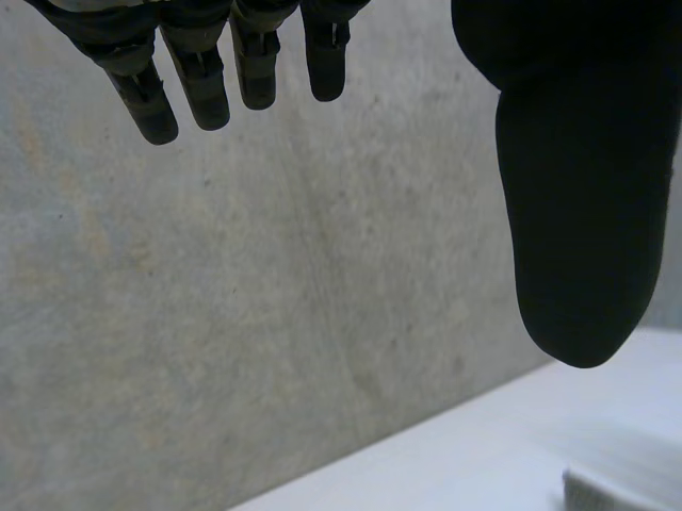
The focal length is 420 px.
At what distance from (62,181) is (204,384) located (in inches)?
13.83

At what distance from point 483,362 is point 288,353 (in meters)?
0.374

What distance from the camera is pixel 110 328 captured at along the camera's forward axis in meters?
0.588

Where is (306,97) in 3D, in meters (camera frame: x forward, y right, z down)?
(0.690, -0.059, -0.268)

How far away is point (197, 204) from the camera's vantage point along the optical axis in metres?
0.632

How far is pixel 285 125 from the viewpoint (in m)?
0.678

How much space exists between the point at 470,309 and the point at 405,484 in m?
0.335

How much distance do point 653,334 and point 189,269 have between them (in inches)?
34.35

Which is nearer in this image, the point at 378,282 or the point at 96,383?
the point at 96,383

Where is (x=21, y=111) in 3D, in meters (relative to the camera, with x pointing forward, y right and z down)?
(0.562, -0.434, -0.201)

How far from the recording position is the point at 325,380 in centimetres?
68.7

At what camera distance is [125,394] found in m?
0.591

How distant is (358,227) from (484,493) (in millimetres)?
428

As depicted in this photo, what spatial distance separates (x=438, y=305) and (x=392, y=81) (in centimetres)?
41.0

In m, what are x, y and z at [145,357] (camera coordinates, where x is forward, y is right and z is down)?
(0.601, -0.284, 0.142)

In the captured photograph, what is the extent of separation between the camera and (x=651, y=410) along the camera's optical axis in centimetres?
58.0

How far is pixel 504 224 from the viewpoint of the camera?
81.9cm

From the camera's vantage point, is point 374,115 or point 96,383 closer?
point 96,383

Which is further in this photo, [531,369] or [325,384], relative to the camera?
[531,369]

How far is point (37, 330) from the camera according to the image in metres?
0.560

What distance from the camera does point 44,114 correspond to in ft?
1.871
